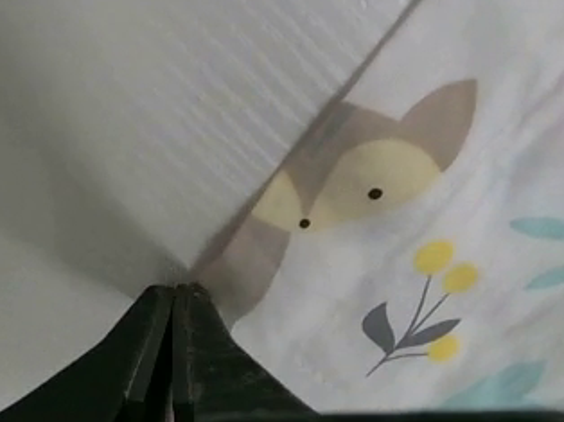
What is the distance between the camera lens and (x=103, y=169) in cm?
13.2

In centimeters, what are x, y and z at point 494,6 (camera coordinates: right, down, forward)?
(3.7, -3.6, 12.7)

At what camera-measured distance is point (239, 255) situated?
0.143m

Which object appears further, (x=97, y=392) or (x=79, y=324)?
(x=79, y=324)

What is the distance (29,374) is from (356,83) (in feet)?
0.308

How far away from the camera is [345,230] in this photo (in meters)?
0.144

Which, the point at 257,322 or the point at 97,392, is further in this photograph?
the point at 257,322

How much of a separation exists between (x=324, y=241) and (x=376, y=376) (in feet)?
0.123

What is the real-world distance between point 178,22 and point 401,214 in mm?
58

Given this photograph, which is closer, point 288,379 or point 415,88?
point 415,88

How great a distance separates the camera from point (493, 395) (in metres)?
0.167

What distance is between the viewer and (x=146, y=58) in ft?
0.406

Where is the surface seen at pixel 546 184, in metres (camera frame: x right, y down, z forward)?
(0.051, -0.005, 0.144)

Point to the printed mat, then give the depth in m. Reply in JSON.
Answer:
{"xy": [554, 139], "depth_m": 0.140}

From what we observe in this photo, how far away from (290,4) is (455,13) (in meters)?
0.029

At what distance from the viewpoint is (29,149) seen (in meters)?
0.129

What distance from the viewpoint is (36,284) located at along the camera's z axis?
0.464 ft

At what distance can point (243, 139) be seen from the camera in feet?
0.435
